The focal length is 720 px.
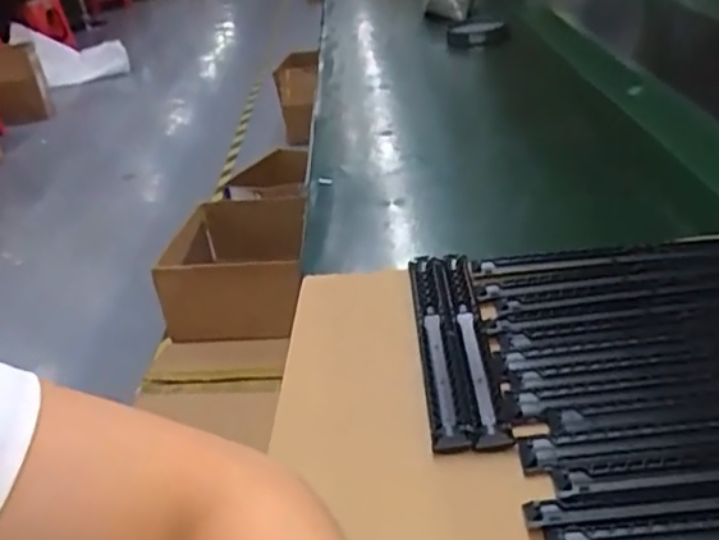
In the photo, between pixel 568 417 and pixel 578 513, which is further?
pixel 568 417

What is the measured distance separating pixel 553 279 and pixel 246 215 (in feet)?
3.599

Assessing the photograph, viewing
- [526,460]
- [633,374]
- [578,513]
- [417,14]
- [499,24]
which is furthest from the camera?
[417,14]

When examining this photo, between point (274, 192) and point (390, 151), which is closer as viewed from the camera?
point (274, 192)

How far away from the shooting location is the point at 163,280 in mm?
1365

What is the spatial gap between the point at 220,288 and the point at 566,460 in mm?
1019

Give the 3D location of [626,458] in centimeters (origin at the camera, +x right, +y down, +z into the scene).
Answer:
(15.5, 10.9, 41.9)

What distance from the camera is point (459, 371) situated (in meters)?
0.508

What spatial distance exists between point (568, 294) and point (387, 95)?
1708mm

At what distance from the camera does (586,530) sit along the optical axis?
377 millimetres

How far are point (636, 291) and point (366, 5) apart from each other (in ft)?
6.554

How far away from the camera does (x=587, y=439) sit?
436 mm

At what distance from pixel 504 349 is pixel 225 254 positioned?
1116mm

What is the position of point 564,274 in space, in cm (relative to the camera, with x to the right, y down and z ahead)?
(17.0, 0.4, 59.9)

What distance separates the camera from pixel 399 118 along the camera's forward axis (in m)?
2.134

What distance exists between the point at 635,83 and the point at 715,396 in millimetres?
710

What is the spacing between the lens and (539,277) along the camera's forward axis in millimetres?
600

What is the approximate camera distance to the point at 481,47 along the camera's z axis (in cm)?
131.8

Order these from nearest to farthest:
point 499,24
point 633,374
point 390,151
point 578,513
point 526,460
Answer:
point 578,513, point 526,460, point 633,374, point 499,24, point 390,151

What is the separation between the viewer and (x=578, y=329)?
52.8 cm

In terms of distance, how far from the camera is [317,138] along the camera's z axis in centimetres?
107.6

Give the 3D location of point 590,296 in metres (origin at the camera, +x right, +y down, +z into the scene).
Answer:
(0.181, 0.021, 0.566)

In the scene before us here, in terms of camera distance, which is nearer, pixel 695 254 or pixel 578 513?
pixel 578 513
